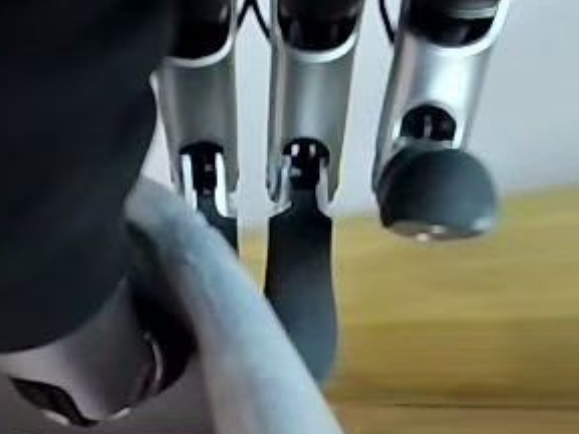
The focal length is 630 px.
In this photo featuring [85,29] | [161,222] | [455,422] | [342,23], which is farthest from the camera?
[455,422]

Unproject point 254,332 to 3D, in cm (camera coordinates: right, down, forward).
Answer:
(-0.4, 1.3, 7.2)

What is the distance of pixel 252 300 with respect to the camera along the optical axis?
7.7 centimetres

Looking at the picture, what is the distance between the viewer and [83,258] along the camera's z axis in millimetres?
58

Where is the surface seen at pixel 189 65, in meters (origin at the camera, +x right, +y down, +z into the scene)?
(-0.023, -0.034, 0.147)

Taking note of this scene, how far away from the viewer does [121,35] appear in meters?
0.058

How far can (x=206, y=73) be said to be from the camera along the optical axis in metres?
0.149

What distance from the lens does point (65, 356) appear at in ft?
0.221

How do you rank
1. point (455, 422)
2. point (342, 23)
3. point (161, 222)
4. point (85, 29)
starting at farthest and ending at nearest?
1. point (455, 422)
2. point (342, 23)
3. point (161, 222)
4. point (85, 29)

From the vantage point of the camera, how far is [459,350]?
0.191 metres

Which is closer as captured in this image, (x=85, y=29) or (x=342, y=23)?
(x=85, y=29)

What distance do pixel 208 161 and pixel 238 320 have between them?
0.290 feet

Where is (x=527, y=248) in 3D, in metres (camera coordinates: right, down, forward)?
(0.063, 0.010, 0.187)

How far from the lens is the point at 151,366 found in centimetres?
8.2

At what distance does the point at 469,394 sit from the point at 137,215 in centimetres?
14.2

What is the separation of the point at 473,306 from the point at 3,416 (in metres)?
0.131

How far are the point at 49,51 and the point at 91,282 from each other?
22 millimetres

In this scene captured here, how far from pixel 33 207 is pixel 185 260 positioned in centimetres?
3.0

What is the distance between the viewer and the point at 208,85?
0.151 meters

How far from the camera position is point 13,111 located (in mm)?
48

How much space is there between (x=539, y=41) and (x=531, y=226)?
0.053 metres

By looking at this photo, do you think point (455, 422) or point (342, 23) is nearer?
point (342, 23)
